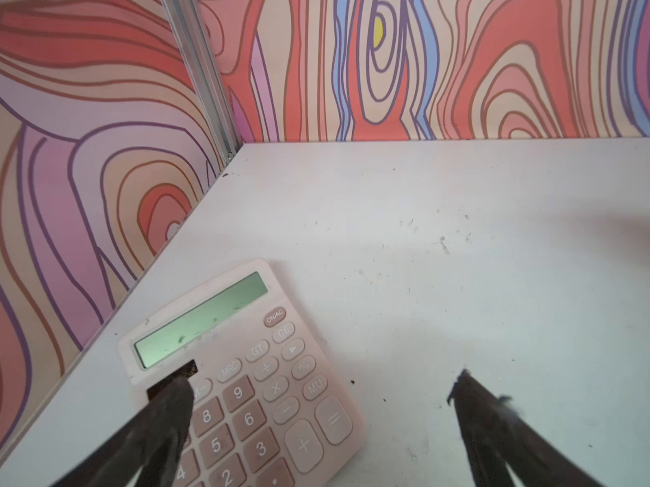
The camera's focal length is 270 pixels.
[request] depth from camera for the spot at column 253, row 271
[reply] Looking through the camera, the spot at column 253, row 271 is about 0.221 m away.
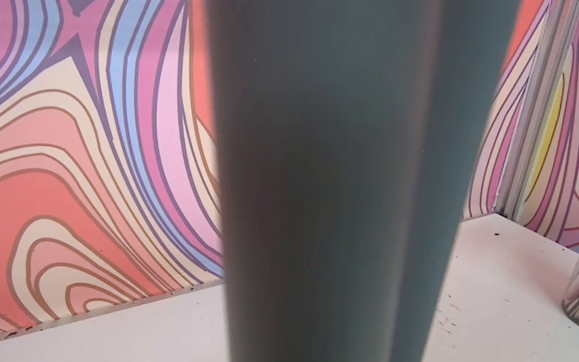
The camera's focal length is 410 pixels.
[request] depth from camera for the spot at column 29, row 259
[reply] Looking through the camera, the spot at column 29, row 259 is about 0.446 m away.
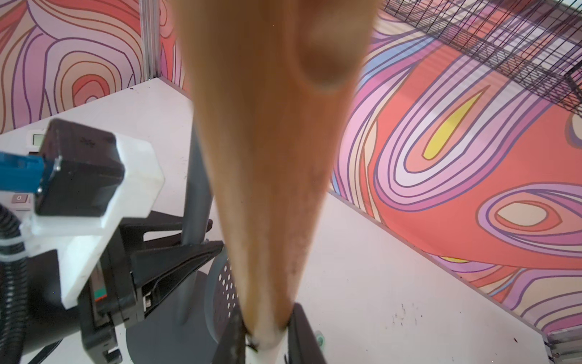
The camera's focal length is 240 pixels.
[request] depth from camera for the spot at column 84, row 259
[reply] Looking through the camera, the spot at column 84, row 259 is about 0.115 m away.
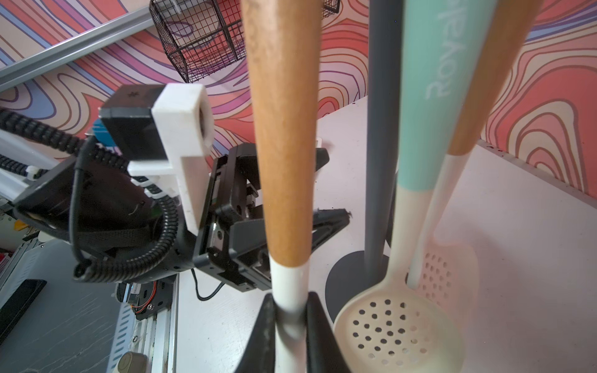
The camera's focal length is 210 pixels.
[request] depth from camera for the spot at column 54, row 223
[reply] Looking through the camera, the spot at column 54, row 223 is about 0.134 m away.
